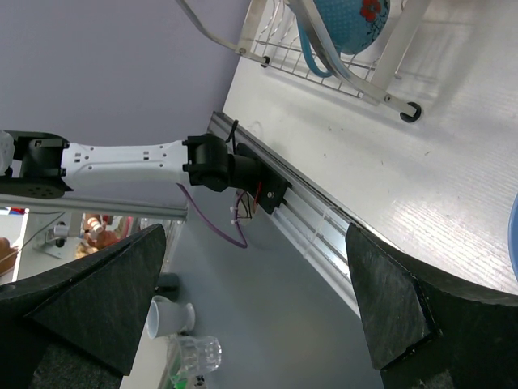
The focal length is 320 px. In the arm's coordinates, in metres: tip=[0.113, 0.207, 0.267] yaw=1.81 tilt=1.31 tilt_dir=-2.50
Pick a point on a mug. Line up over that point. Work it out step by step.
Mug: pixel (353, 22)
Spot straight below the gripper: (495, 248)
Offset right in the image ≈ -0.069 m
Offset up in the image ≈ 0.247 m
Image right, in the arm's axes = (cos(yaw), sin(yaw)) = (cos(1.81), sin(1.81)) = (-0.237, 0.972)
Image up, in the arm's axes = (-sin(yaw), cos(yaw)) = (-0.972, -0.237)
Move = offset right × image right + offset up × image up = -0.069 × (-0.237, 0.972) + 0.247 × (-0.972, -0.237) = (-0.224, -0.126) m
Goal = tip + move = (0.113, 0.207) + (-0.224, -0.126) = (-0.111, 0.081) m
Length of the move = √((-0.224)² + (-0.126)²) = 0.257 m
Lined up to begin with (within 0.02 m)? 0.257 ≥ 0.02, so no
